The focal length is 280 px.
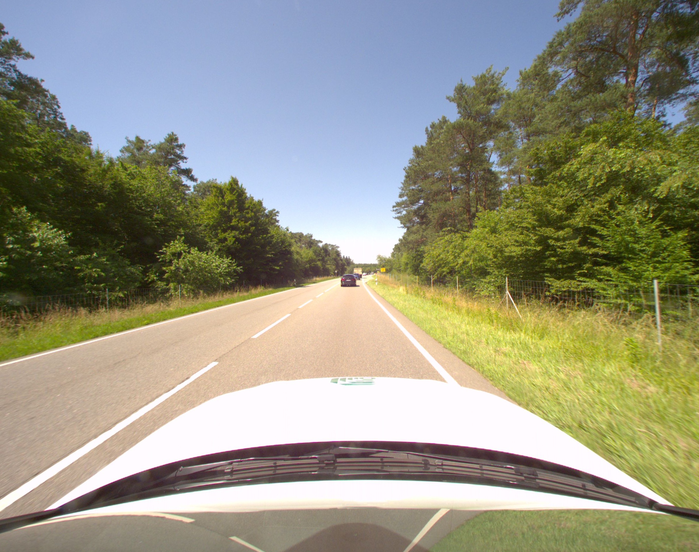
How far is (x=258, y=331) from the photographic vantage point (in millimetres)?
7588

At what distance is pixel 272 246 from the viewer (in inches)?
1348

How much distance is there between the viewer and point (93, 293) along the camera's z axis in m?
12.9

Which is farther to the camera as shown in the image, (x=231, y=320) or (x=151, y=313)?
(x=151, y=313)

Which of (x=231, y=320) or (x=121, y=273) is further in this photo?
(x=121, y=273)

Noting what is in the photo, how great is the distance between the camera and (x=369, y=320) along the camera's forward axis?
903cm

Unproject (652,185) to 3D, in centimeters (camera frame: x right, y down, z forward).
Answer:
(1115, -329, 1020)

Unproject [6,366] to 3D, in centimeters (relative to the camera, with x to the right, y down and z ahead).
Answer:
(-609, 158, 495)

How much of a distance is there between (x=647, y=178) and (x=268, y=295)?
70.9ft

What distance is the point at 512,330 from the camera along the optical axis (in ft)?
22.2

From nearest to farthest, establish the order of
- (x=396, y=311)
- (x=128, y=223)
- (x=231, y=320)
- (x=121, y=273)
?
(x=231, y=320), (x=396, y=311), (x=121, y=273), (x=128, y=223)

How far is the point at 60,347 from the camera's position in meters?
6.17

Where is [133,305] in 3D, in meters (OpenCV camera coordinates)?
(-9.55, 1.28, 12.28)

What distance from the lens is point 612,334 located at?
551 cm

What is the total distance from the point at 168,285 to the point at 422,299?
1685 cm

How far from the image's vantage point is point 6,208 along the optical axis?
1264 centimetres

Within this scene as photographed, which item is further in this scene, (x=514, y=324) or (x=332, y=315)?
(x=332, y=315)

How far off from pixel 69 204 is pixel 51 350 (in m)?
20.9

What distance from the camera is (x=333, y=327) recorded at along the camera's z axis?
813cm

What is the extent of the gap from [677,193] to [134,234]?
3093 cm

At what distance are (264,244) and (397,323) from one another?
1060 inches

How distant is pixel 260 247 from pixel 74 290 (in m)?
21.1

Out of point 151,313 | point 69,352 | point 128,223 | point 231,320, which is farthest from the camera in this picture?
point 128,223
